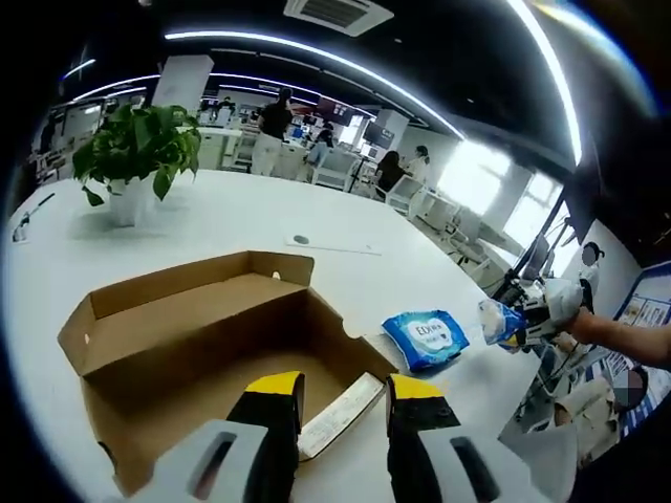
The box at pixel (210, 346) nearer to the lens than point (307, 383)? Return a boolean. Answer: true
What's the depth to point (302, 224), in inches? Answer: 24.6in
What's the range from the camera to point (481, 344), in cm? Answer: 46.6cm
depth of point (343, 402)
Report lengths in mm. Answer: 189mm
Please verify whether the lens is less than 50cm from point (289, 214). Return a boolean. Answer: false
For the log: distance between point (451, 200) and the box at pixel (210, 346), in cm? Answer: 495.0cm
